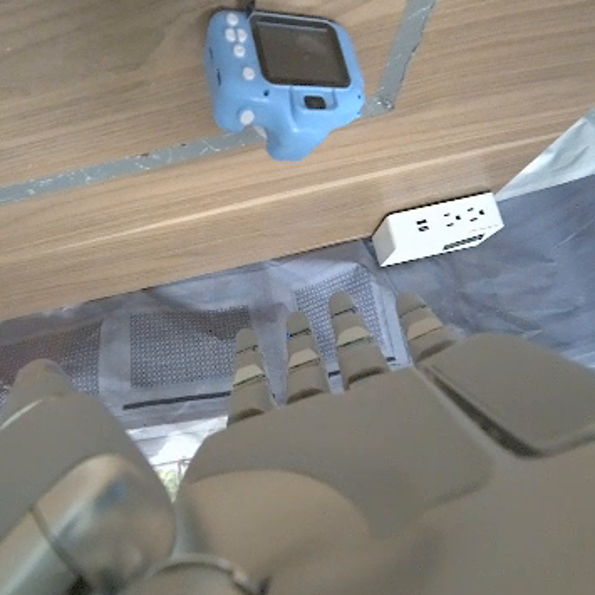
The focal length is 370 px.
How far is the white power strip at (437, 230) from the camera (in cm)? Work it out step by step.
True size ≈ 6.4 cm
Opposite edges: (432, 205), (443, 253)
Size in pixels = √((443 − 432)² + (253 − 205)²) = 49 px
Depth = focal length × true size / size in pixels = 370 × 6.4 / 49 = 48.3 cm
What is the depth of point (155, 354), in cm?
49.9
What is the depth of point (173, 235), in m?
0.41
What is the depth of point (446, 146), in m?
0.35
